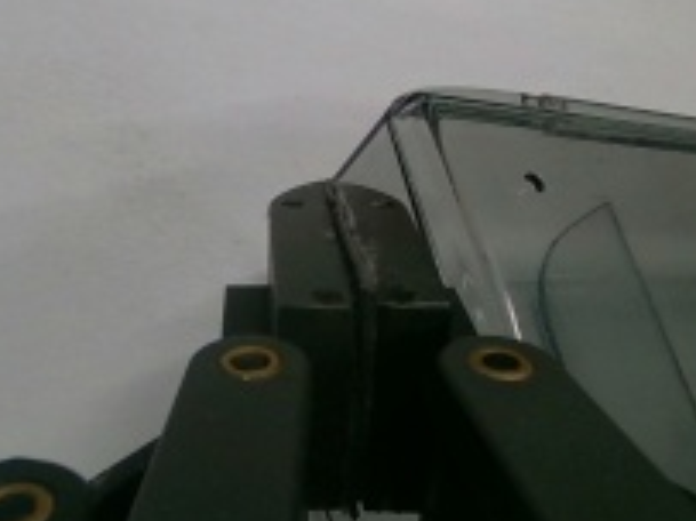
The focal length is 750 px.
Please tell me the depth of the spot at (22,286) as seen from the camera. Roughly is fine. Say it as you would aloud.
One hundred eighteen millimetres.

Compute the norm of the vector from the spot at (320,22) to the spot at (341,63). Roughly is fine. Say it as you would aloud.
Thirteen millimetres.

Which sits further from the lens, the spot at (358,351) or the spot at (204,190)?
The spot at (204,190).

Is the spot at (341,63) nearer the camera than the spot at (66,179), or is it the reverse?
The spot at (66,179).

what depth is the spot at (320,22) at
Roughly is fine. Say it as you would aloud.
One hundred eighty-three millimetres.

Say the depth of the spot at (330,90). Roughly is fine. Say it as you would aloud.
One hundred seventy-four millimetres.

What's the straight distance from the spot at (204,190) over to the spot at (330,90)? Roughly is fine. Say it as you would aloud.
Forty-seven millimetres.

